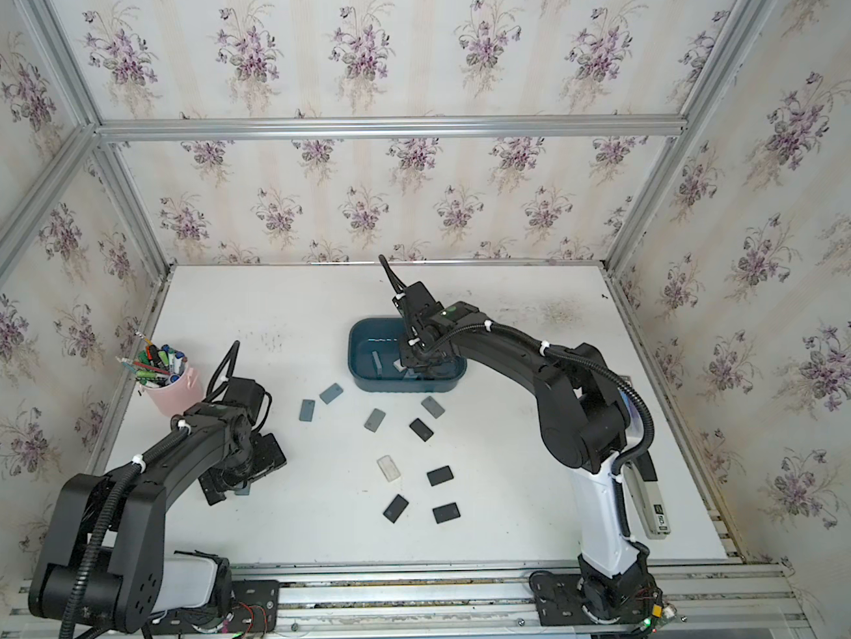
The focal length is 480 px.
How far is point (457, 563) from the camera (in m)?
0.80
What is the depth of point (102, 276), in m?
1.01
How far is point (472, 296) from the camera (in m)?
1.17
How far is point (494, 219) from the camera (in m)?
1.18
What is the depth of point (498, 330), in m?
0.66
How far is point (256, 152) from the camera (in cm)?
102.9
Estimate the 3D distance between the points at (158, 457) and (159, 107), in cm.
72.8
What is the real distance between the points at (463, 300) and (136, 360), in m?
0.72
